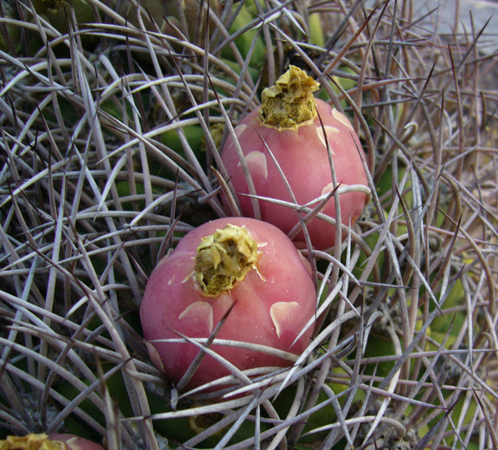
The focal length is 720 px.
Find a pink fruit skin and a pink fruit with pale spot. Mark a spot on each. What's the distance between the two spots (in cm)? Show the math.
Pink fruit skin: at (244, 298), depth ≈ 8.7 cm
Pink fruit with pale spot: at (297, 158), depth ≈ 9.8 cm
Gap in the image plane ≈ 1.9 cm
Depth gap = 9.8 - 8.7 = 1.1 cm
Straight-line distance = sqrt(gap in the image plane^2 + depth gap^2) = sqrt(1.9^2 + 1.1^2) = 2.2 cm
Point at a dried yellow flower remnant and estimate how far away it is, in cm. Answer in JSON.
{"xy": [225, 259], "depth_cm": 8.5}
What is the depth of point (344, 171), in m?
0.100
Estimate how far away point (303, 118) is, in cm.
9.9
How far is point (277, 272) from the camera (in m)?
0.090
